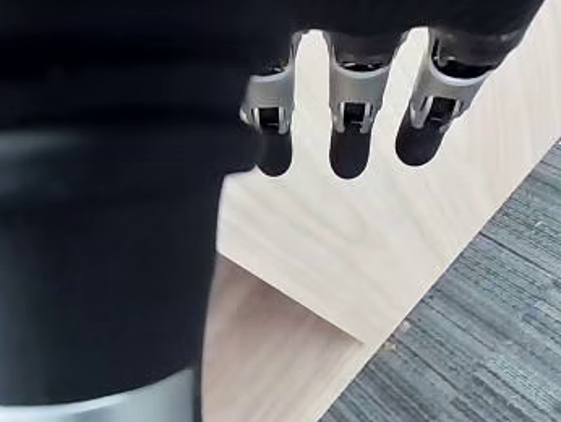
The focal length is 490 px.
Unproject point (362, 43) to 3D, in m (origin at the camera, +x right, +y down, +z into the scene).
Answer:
(0.020, -0.041, 0.129)

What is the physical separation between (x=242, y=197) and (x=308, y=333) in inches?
14.02

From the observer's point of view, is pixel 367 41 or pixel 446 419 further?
pixel 446 419

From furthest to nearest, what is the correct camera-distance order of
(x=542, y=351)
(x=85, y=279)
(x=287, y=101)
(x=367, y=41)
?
(x=542, y=351) → (x=287, y=101) → (x=367, y=41) → (x=85, y=279)

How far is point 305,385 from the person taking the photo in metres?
0.620

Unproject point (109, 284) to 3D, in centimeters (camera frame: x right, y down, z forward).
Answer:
(-1.9, 0.8, 5.2)

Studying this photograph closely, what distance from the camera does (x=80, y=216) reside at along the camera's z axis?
0.048 metres

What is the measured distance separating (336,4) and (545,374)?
1.983ft

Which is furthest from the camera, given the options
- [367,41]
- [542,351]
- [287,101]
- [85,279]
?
[542,351]

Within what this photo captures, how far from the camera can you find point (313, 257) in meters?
0.440

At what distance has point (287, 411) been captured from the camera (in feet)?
2.025

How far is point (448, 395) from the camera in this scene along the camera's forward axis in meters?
0.594

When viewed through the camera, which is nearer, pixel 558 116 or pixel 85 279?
pixel 85 279

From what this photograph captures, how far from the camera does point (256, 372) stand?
0.661m

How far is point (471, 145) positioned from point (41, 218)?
0.530 metres

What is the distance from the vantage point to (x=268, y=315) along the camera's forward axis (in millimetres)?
690

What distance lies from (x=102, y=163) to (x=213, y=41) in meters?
0.017

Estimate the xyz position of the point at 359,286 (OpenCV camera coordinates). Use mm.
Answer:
(85, 82, 523)

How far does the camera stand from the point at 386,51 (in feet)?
0.456

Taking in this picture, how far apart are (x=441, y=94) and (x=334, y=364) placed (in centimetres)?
51.2

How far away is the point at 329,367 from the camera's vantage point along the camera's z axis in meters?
0.617

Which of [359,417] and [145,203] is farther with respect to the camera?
[359,417]

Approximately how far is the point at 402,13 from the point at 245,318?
0.656 metres
